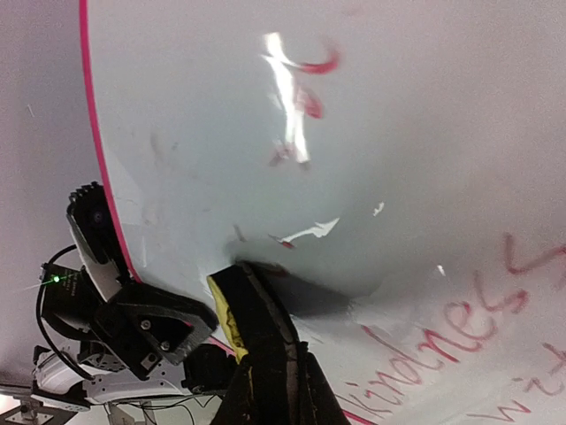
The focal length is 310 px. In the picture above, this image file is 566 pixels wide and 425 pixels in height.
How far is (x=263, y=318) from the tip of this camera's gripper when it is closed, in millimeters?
18

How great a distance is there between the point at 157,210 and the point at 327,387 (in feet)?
0.332

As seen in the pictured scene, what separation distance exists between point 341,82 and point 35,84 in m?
0.604

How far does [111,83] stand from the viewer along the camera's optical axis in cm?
10.2

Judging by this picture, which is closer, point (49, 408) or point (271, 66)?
point (271, 66)

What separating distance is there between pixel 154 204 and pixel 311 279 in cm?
7.6

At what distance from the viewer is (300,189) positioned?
0.088m

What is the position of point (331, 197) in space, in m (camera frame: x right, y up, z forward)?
(0.015, 0.004, 0.084)

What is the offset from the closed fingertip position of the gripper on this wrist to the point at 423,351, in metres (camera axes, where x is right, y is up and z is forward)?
(0.053, -0.001, 0.004)

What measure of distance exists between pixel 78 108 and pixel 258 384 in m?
0.569

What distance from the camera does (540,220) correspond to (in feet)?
0.187

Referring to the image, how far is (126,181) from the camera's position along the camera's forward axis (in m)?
0.132

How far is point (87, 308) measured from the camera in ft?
0.772

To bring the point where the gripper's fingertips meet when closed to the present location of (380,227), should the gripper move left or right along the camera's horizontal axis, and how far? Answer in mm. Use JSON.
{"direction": "right", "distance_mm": 27}

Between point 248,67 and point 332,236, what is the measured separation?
55mm

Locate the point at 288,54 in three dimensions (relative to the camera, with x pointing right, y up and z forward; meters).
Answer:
(0.003, 0.039, 0.068)

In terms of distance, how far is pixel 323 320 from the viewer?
118 mm

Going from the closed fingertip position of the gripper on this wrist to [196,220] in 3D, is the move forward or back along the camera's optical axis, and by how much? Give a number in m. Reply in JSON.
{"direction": "forward", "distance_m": 0.027}

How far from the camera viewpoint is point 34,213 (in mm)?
466

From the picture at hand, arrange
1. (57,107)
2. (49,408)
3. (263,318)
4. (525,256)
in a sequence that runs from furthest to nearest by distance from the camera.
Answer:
(49,408)
(57,107)
(263,318)
(525,256)

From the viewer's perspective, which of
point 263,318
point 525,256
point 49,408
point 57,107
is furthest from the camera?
point 49,408

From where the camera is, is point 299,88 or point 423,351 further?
point 423,351

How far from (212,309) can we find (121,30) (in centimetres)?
14.2

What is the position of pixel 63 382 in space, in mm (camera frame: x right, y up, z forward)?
(-317, -251, 328)

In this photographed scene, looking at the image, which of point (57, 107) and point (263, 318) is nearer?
point (263, 318)

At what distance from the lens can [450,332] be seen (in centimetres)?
8.7

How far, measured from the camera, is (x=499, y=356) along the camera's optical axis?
81 mm
